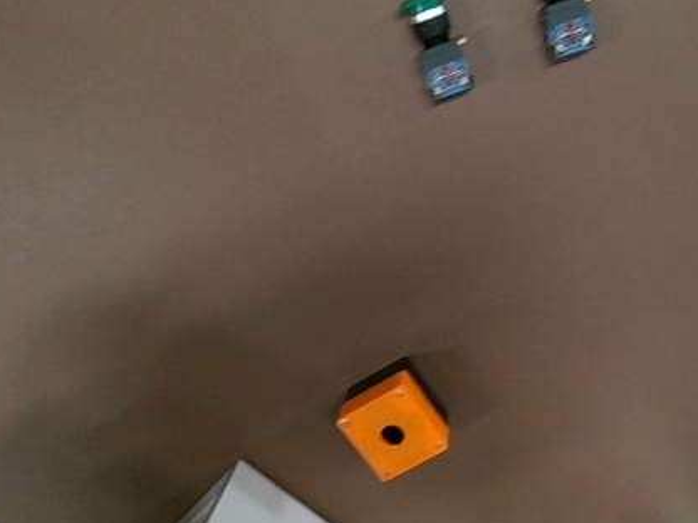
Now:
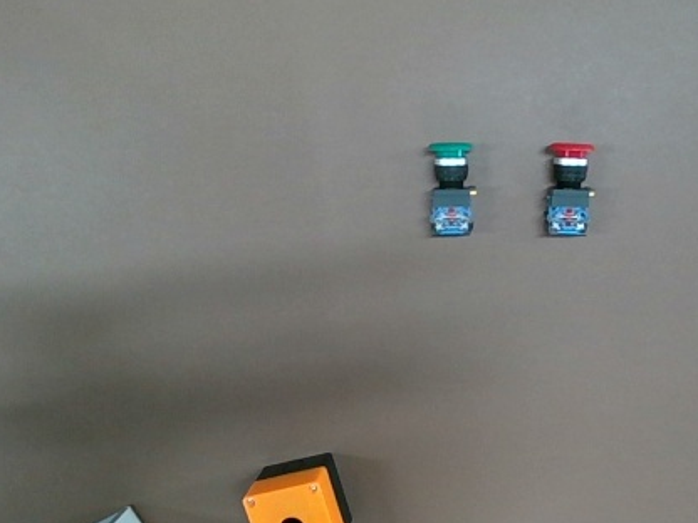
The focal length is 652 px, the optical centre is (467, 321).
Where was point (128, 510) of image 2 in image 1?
[240, 463]
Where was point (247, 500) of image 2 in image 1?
[341, 422]
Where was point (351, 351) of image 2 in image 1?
[392, 250]
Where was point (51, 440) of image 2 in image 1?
[148, 420]
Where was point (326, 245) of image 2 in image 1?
[331, 150]
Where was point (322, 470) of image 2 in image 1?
[403, 373]
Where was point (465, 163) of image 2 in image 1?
[444, 11]
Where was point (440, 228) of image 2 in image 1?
[439, 92]
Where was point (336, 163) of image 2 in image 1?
[311, 59]
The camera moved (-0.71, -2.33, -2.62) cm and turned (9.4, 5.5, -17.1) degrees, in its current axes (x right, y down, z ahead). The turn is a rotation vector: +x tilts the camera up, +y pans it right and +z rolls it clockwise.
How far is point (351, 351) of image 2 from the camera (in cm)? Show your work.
Match in image 1: (392, 250)
Lens distortion: small
With the camera's turn undone = (392, 250) rotated by (-9.4, -5.5, 17.1) degrees = (338, 327)
Disparity in y = 327 − 351 = -24 px
Pixels from centre = 327 − 321 = 6 px
Depth = (focal length × move down − pixels from centre × move ahead) / disparity = (652 × (-2.33) − 6 × (-2.62)) / (-24) = (-1519.16 − (-15.72)) / (-24) = -1503.44 / (-24) = 62.6 cm
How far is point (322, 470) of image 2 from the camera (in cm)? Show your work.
Match in image 1: (403, 373)
Lens distortion: small
With the camera's turn undone = (403, 373) rotated by (-9.4, -5.5, 17.1) degrees = (308, 451)
Disparity in y = 451 − 470 = -19 px
Pixels from centre = 451 − 321 = 130 px
Depth = (focal length × move down − pixels from centre × move ahead) / disparity = (652 × (-2.33) − 130 × (-2.62)) / (-19) = (-1519.16 − (-340.6)) / (-19) = -1178.56 / (-19) = 62.0 cm
